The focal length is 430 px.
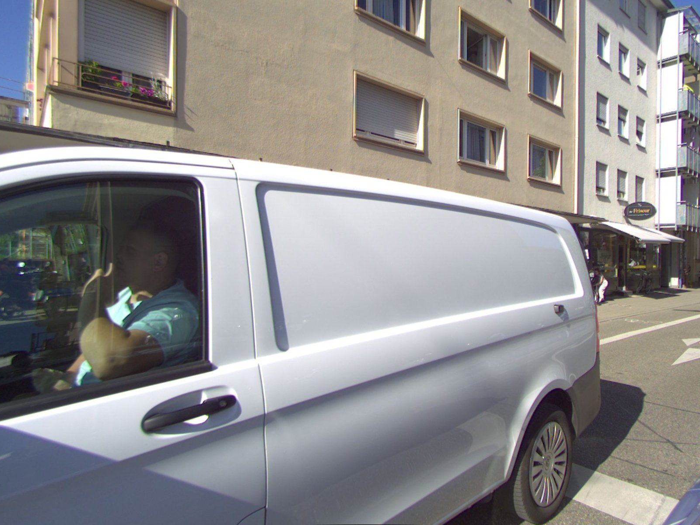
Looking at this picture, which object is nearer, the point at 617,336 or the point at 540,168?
the point at 617,336

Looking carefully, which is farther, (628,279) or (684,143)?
(684,143)

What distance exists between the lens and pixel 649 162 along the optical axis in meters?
21.0

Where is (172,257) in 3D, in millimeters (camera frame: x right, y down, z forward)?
(-608, -19, 1512)

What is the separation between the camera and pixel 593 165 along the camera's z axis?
1712 cm

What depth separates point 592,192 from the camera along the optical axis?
56.0 ft

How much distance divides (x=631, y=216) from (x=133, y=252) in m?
22.9

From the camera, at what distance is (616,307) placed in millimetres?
14190

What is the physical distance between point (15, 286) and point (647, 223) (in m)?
24.7

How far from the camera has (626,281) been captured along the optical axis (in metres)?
19.8

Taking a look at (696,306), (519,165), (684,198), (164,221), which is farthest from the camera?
(684,198)

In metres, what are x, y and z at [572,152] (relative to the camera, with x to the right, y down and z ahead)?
(8.38, -3.98, 16.00)

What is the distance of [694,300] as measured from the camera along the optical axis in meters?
17.4

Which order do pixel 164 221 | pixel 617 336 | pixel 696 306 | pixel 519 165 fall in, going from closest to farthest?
pixel 164 221, pixel 617 336, pixel 519 165, pixel 696 306

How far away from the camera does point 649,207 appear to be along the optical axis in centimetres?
1846

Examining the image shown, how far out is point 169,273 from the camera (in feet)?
4.94

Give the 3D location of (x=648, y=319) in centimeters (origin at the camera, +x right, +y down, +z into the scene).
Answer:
(815, 149, 1156)

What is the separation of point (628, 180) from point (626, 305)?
7.45 metres

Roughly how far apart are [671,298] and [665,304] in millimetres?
3064

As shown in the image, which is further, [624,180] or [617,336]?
[624,180]

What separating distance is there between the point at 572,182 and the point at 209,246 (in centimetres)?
1720

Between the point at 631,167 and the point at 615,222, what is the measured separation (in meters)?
4.43

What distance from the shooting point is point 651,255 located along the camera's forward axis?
832 inches
